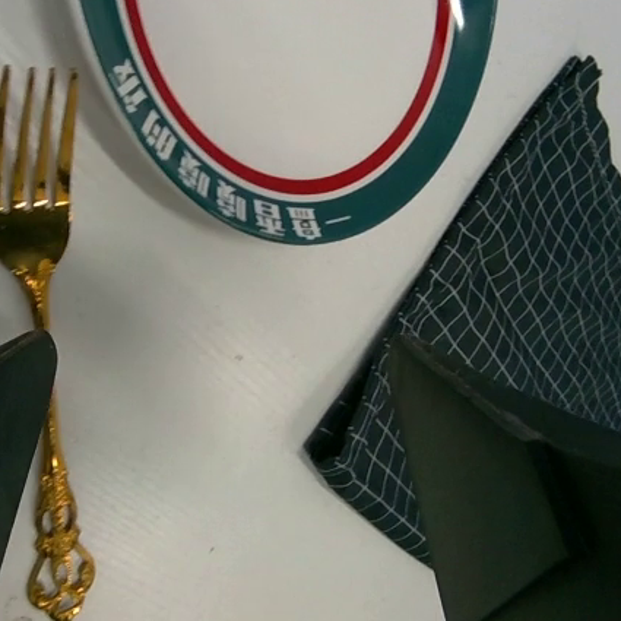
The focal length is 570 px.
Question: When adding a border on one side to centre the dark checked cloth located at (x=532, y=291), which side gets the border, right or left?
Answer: right

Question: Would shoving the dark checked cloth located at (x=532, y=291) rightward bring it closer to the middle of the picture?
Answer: no

